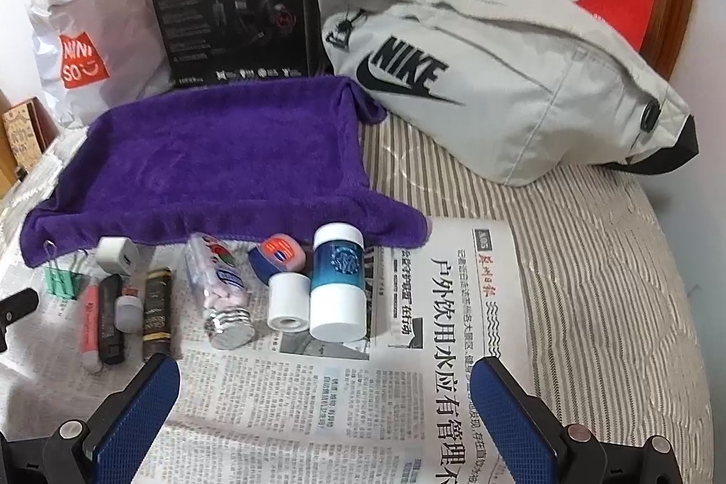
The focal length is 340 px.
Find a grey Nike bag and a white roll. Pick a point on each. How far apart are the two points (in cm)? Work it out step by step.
Grey Nike bag: at (471, 49), depth ≈ 24.3 cm
White roll: at (288, 288), depth ≈ 22.3 cm
Difference in the image plane ≈ 25.7 cm
Depth difference = 24.3 − 22.3 = 2.0 cm
Total distance = √(difference in the image plane² + depth difference²) = √(25.7² + 2.0²) = 25.8 cm
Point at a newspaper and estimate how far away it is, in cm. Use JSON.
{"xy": [307, 469], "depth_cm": 16.9}
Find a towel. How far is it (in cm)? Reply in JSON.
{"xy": [251, 160], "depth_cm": 33.0}
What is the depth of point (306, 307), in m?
0.22
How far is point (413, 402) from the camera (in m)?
0.20
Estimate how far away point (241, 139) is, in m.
0.35
